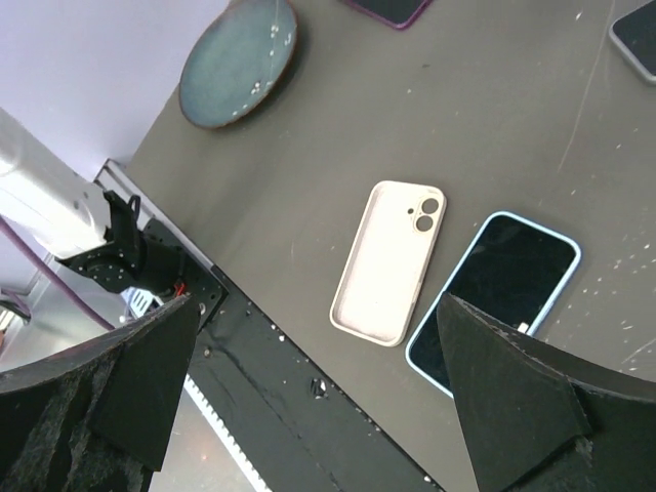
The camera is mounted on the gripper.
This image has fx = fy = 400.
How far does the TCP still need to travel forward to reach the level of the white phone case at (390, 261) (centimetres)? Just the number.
15.5
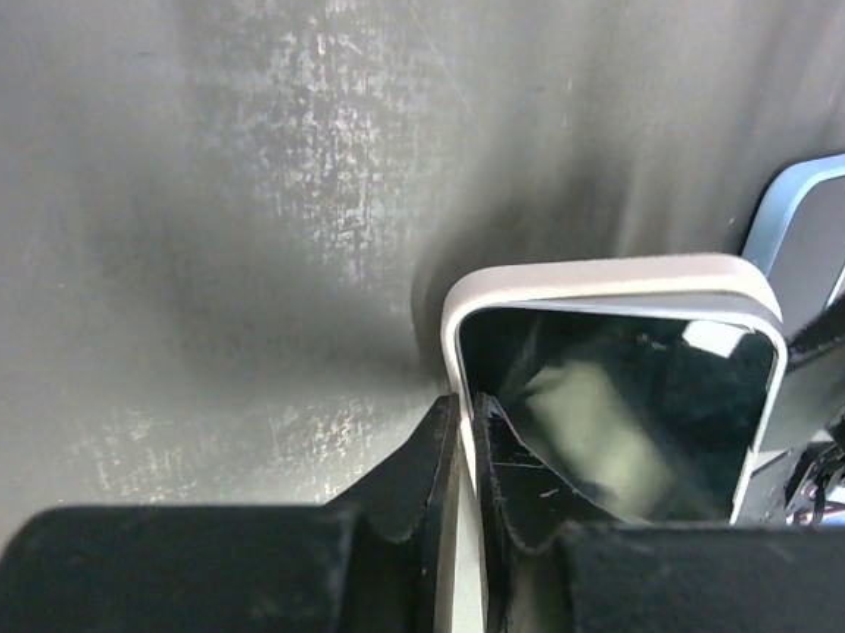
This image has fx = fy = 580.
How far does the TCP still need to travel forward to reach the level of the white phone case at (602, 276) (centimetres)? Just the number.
0.6
